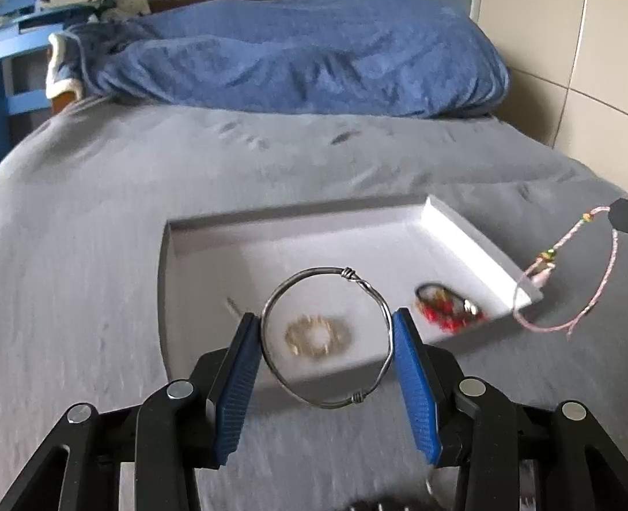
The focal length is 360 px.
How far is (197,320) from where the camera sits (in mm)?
262

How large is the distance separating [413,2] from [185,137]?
3.264ft

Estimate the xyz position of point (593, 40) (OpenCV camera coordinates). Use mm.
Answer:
(1153, -870, 911)

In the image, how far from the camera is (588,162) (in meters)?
1.124

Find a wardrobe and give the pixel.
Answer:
(616, 26)

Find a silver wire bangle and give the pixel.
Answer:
(310, 277)

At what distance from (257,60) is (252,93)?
0.317 feet

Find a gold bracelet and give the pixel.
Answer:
[316,337]

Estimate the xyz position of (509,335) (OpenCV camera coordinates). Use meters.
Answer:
(0.166, 0.071, 0.266)

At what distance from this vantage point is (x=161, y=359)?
0.230 meters

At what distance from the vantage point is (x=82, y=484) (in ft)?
0.156

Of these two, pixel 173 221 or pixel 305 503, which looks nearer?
pixel 305 503

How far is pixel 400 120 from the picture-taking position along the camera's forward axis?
858 millimetres

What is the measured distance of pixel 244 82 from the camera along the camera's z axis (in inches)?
33.38

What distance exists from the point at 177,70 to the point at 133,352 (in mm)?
835

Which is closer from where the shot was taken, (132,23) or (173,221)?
(173,221)

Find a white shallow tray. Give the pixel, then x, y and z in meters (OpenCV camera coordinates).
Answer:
[466, 233], at (0.159, -0.021, 0.347)

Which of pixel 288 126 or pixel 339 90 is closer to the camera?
pixel 288 126

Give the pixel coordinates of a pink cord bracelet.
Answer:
[587, 256]

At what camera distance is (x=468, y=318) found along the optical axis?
27.7 cm

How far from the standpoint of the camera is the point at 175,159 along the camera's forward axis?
0.521 meters

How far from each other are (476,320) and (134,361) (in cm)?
27.0

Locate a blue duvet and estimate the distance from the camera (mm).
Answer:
(299, 55), 864 mm
